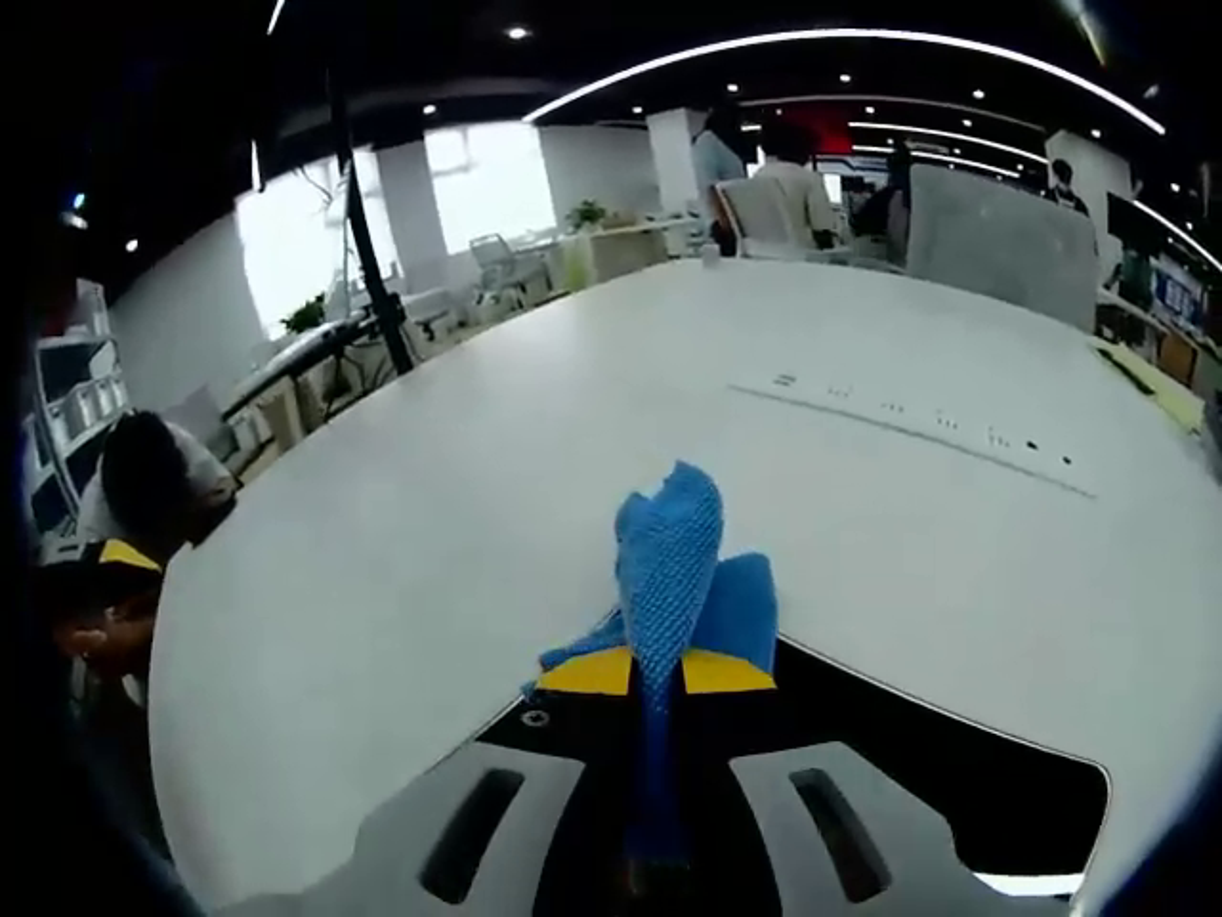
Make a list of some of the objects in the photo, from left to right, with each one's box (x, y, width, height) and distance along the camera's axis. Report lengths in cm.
green potted plant: [281, 292, 44, 40], 176.8 cm
black metal stand: [327, 67, 87, 307], 58.9 cm
gray office chair: [470, 235, 80, 74], 344.2 cm
green potted plant: [567, 199, 40, 32], 335.1 cm
gray office chair: [716, 178, 99, 82], 135.8 cm

